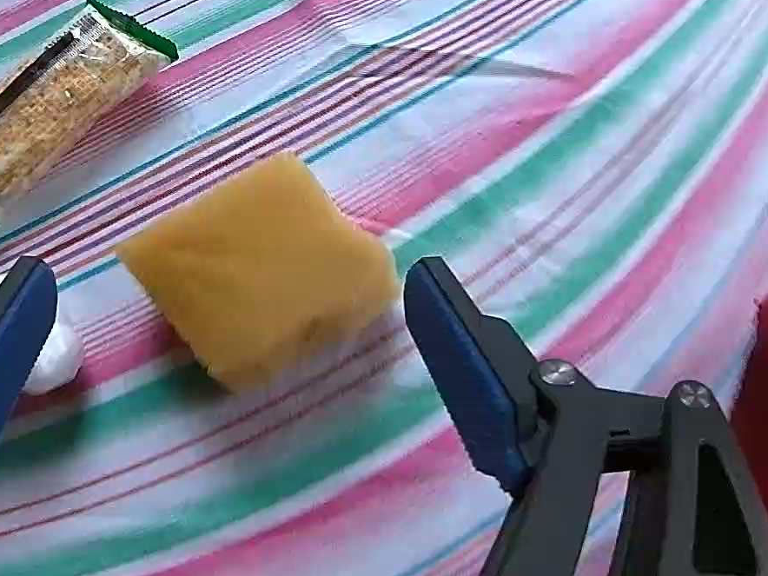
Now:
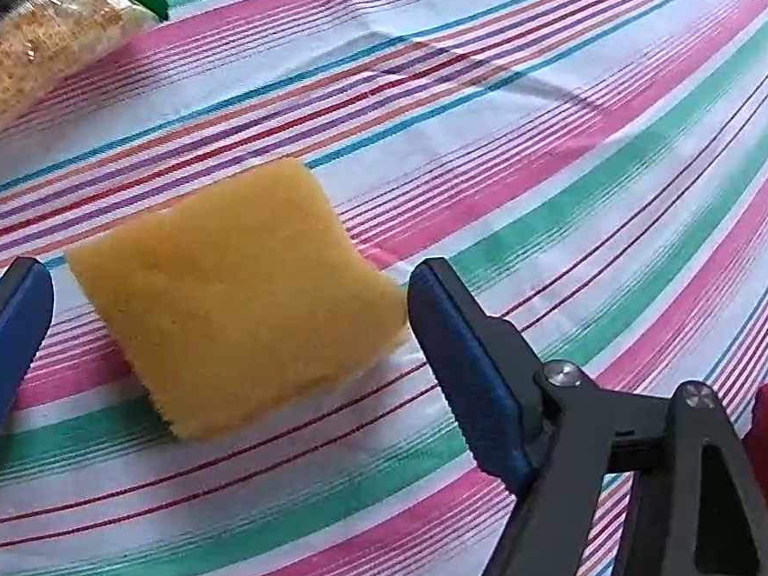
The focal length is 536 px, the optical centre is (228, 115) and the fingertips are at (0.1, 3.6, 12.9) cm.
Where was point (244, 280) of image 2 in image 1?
[256, 253]
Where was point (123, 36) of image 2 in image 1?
[143, 77]
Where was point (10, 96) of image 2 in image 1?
[57, 135]
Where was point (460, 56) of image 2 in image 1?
[429, 52]
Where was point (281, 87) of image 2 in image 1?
[277, 101]
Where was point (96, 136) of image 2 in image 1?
[130, 160]
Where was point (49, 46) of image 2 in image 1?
[83, 91]
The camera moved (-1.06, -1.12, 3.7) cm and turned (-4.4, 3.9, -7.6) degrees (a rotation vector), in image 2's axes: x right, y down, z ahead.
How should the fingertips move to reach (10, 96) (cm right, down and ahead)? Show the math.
Same point in image 1: (57, 135)
Lens distortion: small
With the camera's turn undone = (57, 135) rotated by (4.4, -3.9, 7.6) degrees = (17, 68)
Shift in y = 68 − 96 = -28 px
Pixels from centre = 68 − 115 = -47 px
Depth = (focal length × move down − pixels from centre × move ahead) / shift = (536 × (-1.12) − (-47) × 3.7) / (-28) = (-600.32 − (-173.9)) / (-28) = -426.42 / (-28) = 15.2 cm
Right of the camera ≈ -6.5 cm
Down from the camera ≈ -0.6 cm
Offset = (right, down, depth) − fingertips = (-6.5, -0.6, 15.2) − (0.1, 3.6, 12.9) = (-6.6, -4.2, 2.3) cm
Would closing now pinch that exact spot? no
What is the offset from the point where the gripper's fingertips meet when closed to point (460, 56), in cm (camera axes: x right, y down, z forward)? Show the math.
Same point in image 1: (429, 52)
Lens distortion: noticeable, but triangulation still works here
With the camera's turn undone = (429, 52) rotated by (4.4, -3.9, 7.6) degrees = (399, 36)
Shift in x = 399 − 460 = -61 px
Pixels from centre = 399 − 228 = 171 px
Depth = (focal length × move right − pixels from centre × move ahead) / shift = (536 × (-1.06) − 171 × 3.7) / (-61) = (-568.16 − 632.7) / (-61) = -1200.86 / (-61) = 19.7 cm
Right of the camera ≈ 9.2 cm
Down from the camera ≈ -2.3 cm
Offset = (right, down, depth) − fingertips = (9.2, -2.3, 19.7) − (0.1, 3.6, 12.9) = (9.1, -5.9, 6.8) cm
Would closing now pinch that exact spot? no
